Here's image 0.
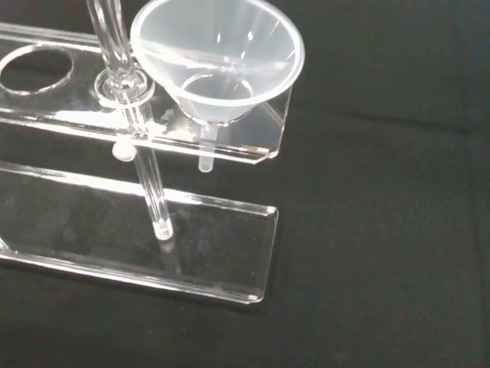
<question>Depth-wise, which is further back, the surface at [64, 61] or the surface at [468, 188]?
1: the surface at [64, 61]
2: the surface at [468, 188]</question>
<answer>2</answer>
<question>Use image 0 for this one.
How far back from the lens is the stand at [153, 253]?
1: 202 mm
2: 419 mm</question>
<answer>2</answer>
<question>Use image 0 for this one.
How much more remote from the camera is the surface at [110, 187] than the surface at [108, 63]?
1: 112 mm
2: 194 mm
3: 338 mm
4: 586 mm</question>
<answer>2</answer>
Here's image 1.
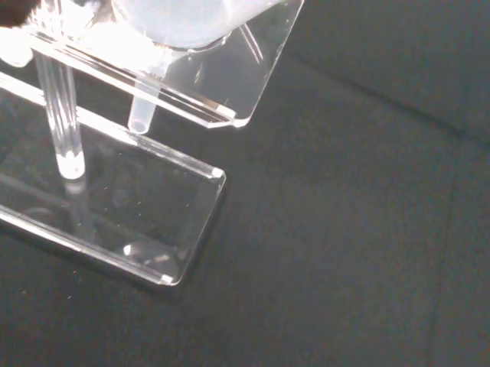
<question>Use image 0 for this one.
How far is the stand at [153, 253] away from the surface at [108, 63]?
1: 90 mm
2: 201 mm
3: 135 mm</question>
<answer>2</answer>
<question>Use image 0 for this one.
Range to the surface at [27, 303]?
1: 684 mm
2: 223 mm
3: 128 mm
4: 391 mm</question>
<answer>4</answer>
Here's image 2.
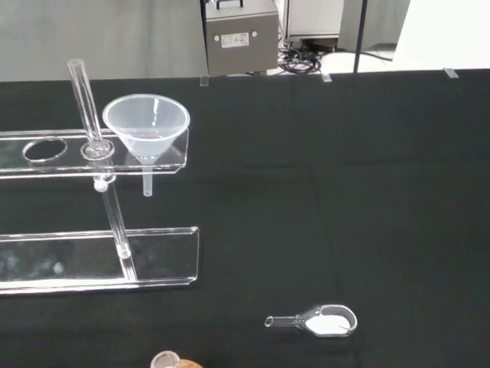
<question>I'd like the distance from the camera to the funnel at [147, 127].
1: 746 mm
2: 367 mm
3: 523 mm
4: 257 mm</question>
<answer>3</answer>
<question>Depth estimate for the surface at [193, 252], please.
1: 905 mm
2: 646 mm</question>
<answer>2</answer>
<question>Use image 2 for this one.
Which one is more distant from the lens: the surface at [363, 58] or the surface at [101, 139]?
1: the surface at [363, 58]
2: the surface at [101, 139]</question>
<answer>1</answer>
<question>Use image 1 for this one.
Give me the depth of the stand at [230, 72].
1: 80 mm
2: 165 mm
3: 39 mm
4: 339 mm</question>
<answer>2</answer>
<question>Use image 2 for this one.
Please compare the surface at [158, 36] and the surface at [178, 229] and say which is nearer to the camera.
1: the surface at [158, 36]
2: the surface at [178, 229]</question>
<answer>2</answer>
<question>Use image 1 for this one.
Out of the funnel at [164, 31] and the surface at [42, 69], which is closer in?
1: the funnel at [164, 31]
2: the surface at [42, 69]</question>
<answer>1</answer>
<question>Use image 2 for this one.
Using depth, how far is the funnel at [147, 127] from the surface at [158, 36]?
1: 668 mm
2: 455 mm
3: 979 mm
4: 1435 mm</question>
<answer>4</answer>
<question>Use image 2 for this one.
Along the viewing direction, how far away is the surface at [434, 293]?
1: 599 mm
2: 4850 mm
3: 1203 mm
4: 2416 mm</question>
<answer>1</answer>
